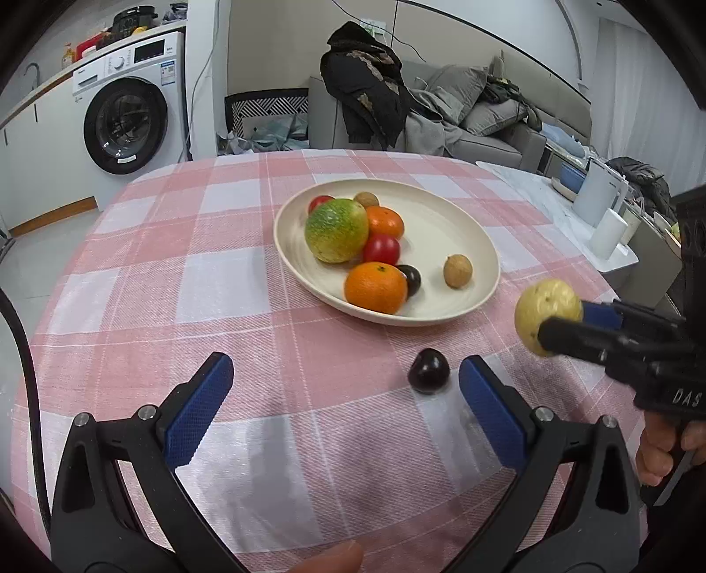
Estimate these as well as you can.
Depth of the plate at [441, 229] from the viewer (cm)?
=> Roughly 27.3 centimetres from the viewpoint.
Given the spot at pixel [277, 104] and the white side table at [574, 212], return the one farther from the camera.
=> The farther one is the spot at pixel [277, 104].
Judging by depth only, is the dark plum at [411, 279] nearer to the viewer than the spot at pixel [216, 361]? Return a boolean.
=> false
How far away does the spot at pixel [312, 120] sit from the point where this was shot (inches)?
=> Around 53.6 inches.
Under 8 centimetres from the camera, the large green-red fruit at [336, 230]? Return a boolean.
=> false
